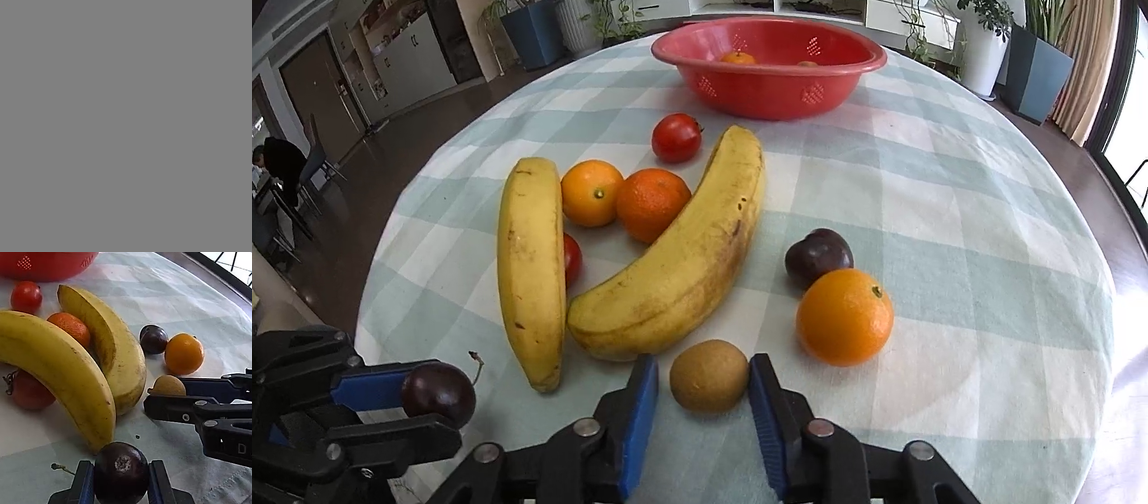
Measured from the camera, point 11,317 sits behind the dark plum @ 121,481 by 45 mm.
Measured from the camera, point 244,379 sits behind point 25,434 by 32 mm.
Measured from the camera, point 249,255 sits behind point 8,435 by 2332 mm.
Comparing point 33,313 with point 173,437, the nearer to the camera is point 173,437.
